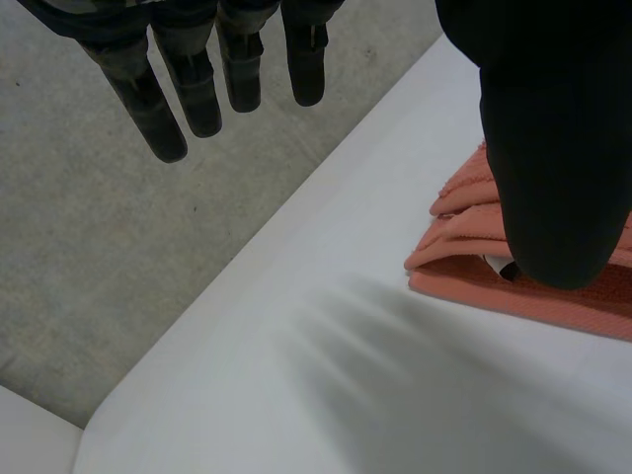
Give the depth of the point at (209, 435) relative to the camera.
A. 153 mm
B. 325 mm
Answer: B. 325 mm
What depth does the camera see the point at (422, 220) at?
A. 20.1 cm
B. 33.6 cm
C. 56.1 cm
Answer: B. 33.6 cm
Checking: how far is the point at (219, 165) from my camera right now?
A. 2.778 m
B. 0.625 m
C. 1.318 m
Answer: B. 0.625 m
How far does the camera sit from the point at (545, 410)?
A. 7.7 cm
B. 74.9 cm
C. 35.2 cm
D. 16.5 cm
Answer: D. 16.5 cm
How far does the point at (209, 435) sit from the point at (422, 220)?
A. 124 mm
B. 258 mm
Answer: B. 258 mm
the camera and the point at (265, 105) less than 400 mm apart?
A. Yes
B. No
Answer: B. No
